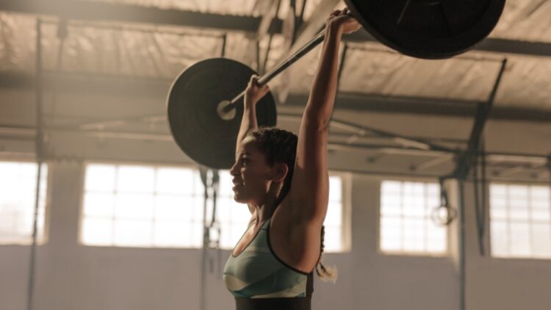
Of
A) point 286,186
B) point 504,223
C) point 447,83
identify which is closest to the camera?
point 286,186

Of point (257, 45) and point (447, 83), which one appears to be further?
point (447, 83)

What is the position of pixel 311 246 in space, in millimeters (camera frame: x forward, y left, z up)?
(1427, -73, -183)

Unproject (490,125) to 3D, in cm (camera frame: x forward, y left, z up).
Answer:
(742, -224, 30)

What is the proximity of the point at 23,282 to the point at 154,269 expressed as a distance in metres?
1.18

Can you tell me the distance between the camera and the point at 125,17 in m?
4.27

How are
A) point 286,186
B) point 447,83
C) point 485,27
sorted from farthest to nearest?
point 447,83 → point 286,186 → point 485,27

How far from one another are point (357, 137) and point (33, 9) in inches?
119

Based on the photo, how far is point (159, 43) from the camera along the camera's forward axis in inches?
220

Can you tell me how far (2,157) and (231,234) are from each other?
2.26m

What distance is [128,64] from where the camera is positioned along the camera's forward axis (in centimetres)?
607

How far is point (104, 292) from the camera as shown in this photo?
6.55 meters

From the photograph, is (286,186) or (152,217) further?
(152,217)

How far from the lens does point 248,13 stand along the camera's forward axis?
490 cm

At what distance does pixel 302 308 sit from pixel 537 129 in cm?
669

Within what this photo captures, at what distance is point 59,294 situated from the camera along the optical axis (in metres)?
6.46

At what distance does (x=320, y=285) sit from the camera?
23.0ft

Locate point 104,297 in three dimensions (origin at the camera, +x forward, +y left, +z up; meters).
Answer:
(6.54, 1.57, -1.31)

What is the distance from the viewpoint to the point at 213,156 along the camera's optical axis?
2.37 metres

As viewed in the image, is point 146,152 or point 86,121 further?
point 146,152

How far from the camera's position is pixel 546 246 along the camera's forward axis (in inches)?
315

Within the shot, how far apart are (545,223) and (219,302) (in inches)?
152

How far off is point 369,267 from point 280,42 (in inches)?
107
